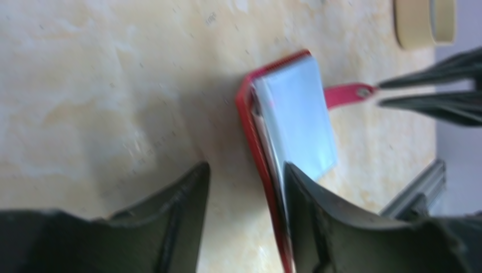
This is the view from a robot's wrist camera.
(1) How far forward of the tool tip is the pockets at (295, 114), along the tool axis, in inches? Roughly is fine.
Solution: 2 inches
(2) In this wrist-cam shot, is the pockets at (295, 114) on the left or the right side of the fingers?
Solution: right
